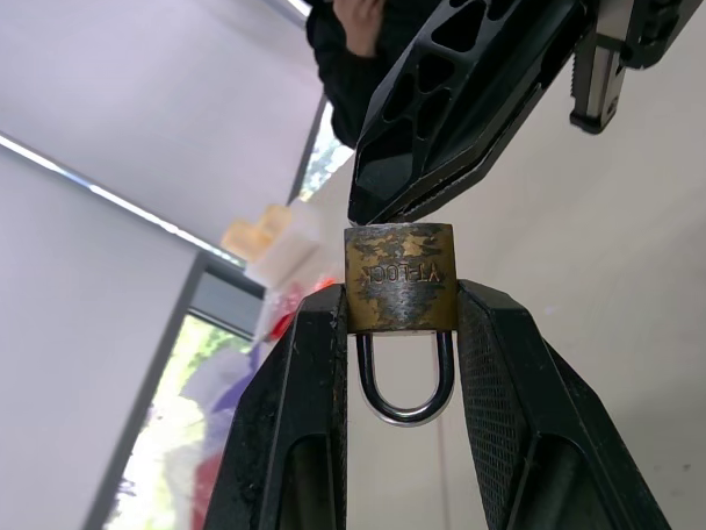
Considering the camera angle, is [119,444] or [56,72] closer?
[119,444]

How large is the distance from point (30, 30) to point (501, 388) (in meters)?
1.125

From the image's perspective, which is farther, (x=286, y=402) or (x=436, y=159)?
(x=436, y=159)

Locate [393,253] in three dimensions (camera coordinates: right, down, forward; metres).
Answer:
(0.009, -0.002, 0.101)

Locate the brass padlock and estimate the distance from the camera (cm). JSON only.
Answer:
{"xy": [398, 277], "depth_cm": 9.9}

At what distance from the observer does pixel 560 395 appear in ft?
0.205

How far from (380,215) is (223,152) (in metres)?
0.954

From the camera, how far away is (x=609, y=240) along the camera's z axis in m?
0.258

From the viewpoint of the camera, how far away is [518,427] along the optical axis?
62 mm

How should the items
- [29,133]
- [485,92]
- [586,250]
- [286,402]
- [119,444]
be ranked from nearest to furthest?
1. [286,402]
2. [485,92]
3. [586,250]
4. [119,444]
5. [29,133]

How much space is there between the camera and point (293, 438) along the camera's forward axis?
0.059 meters

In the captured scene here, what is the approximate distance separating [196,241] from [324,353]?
0.864 m

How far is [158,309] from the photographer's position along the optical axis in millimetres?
771

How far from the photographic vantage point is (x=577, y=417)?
60 mm

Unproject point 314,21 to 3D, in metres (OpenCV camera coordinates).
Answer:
(-0.076, -0.476, 0.883)

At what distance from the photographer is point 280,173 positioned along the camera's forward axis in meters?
1.046

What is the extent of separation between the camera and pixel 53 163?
0.808 metres

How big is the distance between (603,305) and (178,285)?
726 millimetres
